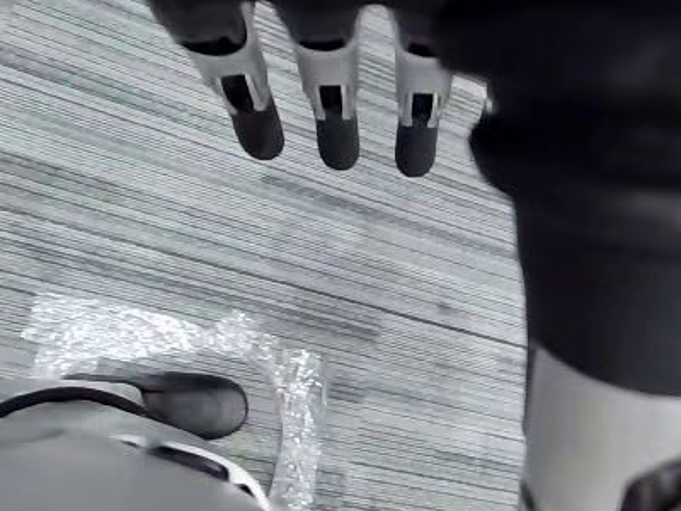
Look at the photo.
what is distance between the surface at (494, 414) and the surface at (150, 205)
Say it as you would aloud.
Forty-seven centimetres.
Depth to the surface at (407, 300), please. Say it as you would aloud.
Sixty-two centimetres.
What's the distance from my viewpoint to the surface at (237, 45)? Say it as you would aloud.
Thirteen centimetres.
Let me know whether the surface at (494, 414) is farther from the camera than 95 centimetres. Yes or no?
No.
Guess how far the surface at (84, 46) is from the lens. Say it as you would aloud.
Sixty centimetres.
